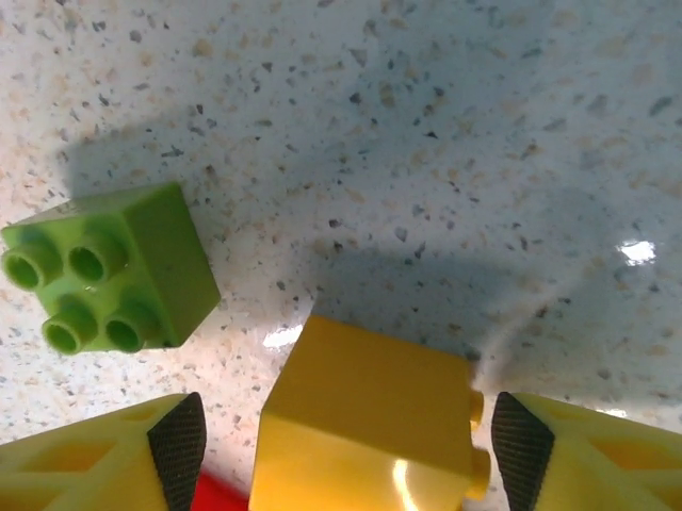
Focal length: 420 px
- Can you tell me the distance from the gripper's fingers to the green lego located at x=114, y=265?
(1) 5.8 cm (2) 10.1 cm
- 1
- Find the distance between the yellow lego located at x=366, y=430 and the camera.
(1) 13.7 cm (2) 7.5 cm (3) 4.1 cm
- 2
- Estimate how far the yellow lego located at x=366, y=430 sits to the left or right of the gripper tips.
- 0.3 cm to the right
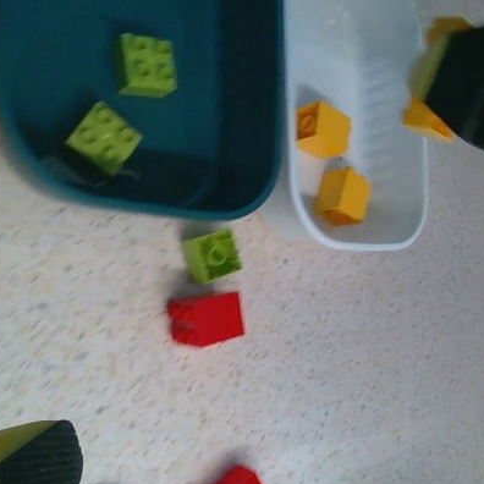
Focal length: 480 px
- Can you tell me the distance from the gripper's fingers to the light green square plastic brick located at x=212, y=254?
(1) 8.6 cm (2) 14.8 cm (3) 43.8 cm (4) 25.5 cm
- 4
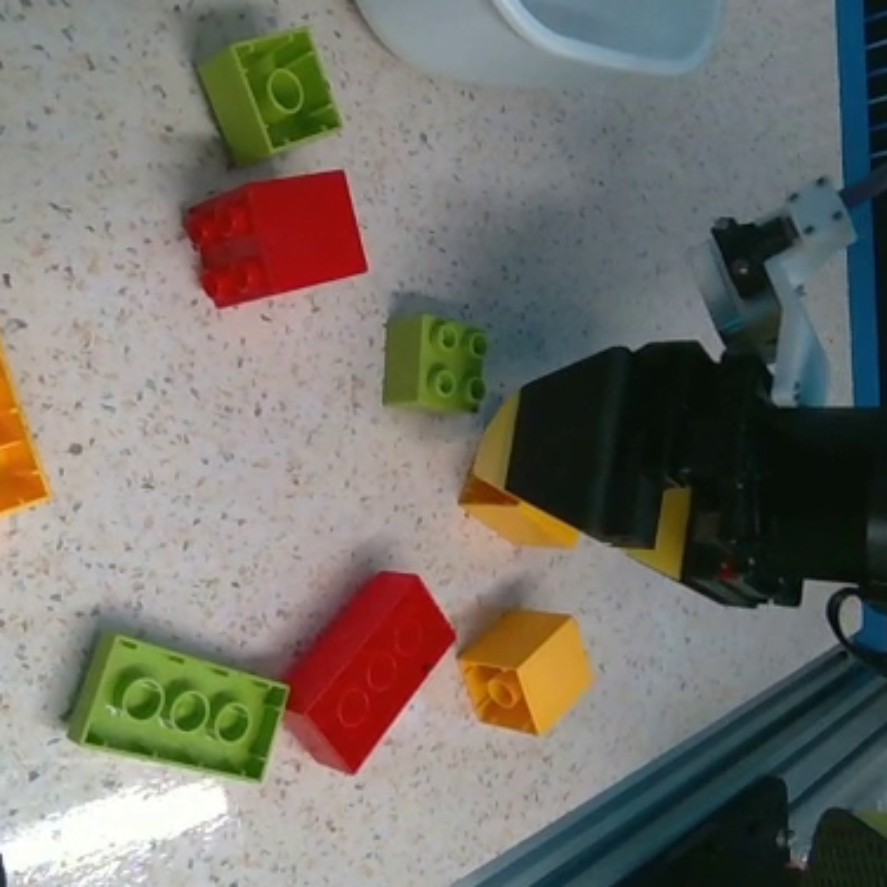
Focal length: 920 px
- Can you tell me the distance from the gripper's fingers to the light green brick located at x=265, y=83?
(1) 15.2 cm (2) 24.6 cm
- 2
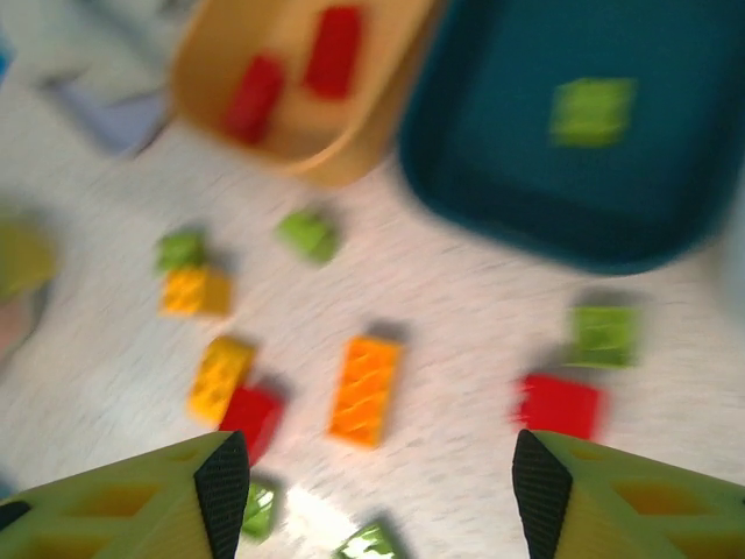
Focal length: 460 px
- Can you tell me the distance from the gripper's fingers to the green block located at x=607, y=331?
(1) 19.2 cm (2) 9.1 cm
- 1
